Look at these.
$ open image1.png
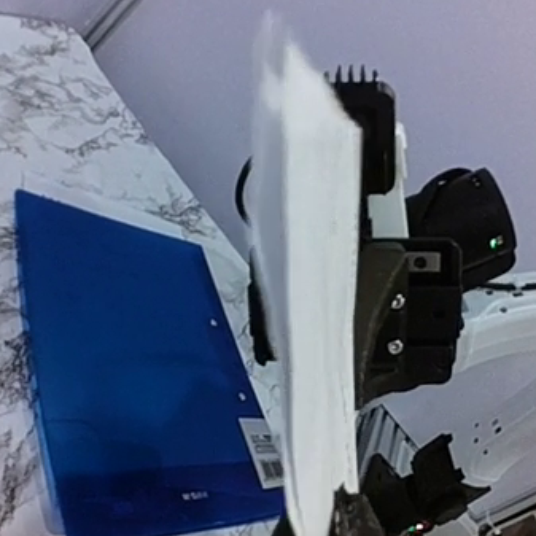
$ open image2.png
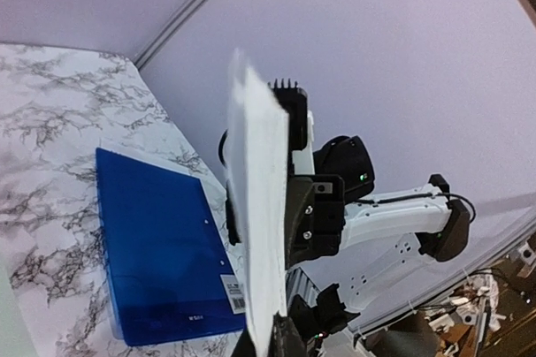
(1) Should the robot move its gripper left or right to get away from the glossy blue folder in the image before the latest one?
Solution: Right
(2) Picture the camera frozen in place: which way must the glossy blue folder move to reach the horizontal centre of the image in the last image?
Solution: Right
